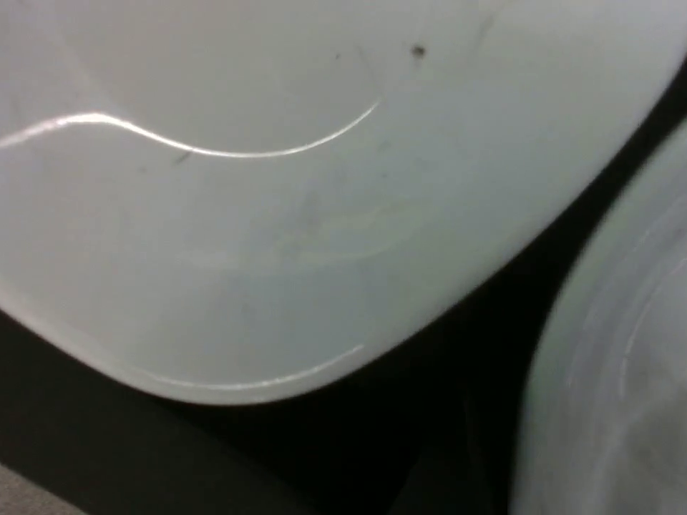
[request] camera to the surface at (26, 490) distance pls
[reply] 14 cm.
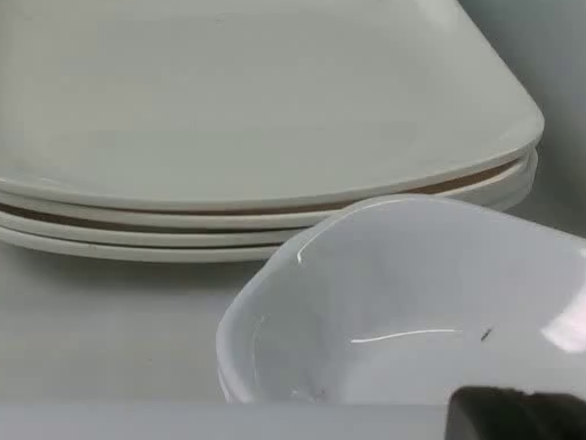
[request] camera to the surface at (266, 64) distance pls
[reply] 47 cm.
